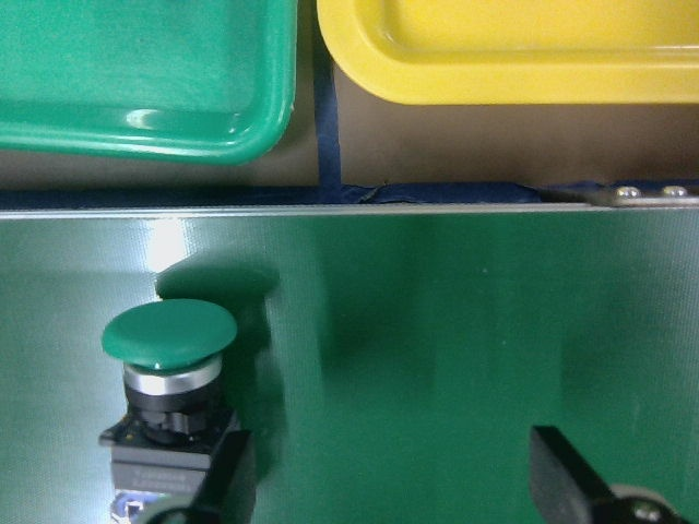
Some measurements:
To place the yellow tray located at (413, 51) at the green button, the robot would have to move it horizontally to the left in the image.
Vertical direction of the green button from the yellow tray located at (413, 51) in the frame: down
